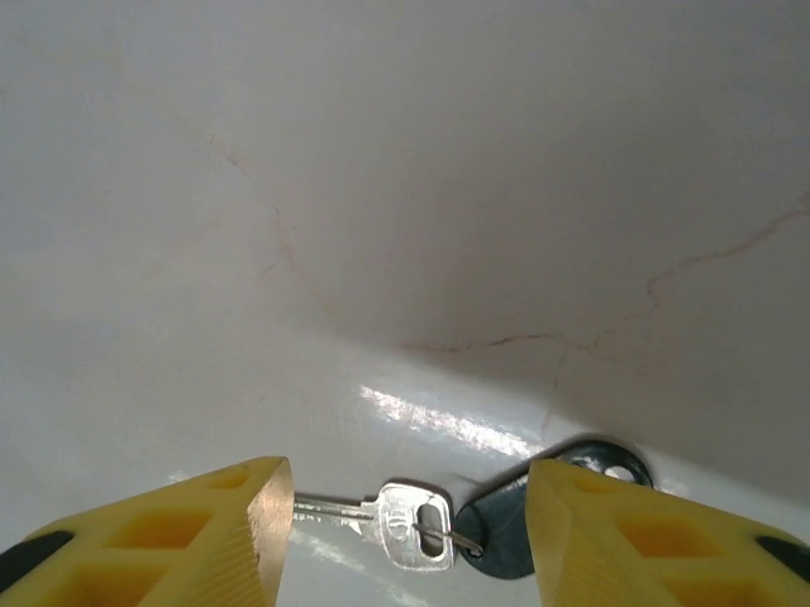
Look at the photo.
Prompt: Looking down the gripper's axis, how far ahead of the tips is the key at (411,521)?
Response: approx. 2.0 cm

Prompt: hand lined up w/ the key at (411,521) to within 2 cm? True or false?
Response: false

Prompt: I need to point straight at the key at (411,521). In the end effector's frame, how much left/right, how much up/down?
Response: right by 0.1 cm, down by 3.5 cm

